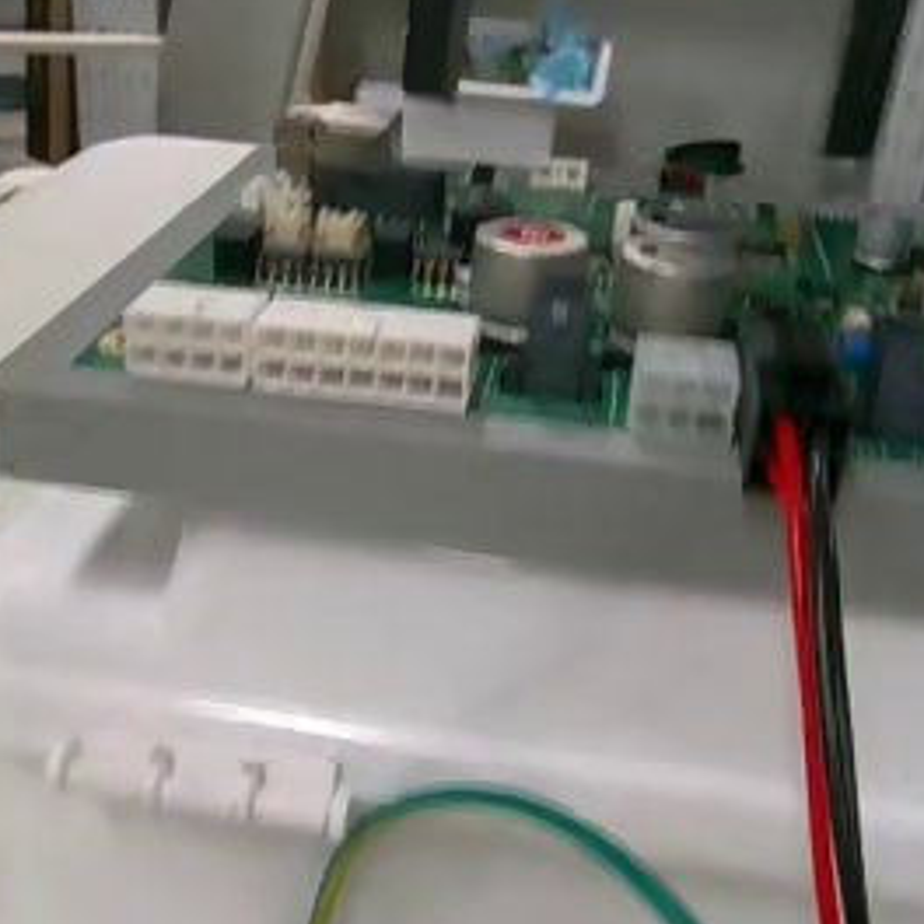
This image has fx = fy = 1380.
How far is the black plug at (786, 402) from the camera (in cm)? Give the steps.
Physical size ≈ 1.4 cm
Edge pixels: (740, 401), (852, 405)
Apparent size = √((852 − 740)² + (405 − 401)²) = 112 px
Depth = focal length × physical size ÷ apparent size = 1380 × 1.4 ÷ 112 = 17.2 cm
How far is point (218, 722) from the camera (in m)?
0.220
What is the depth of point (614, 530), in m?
0.188
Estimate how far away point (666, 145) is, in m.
2.712
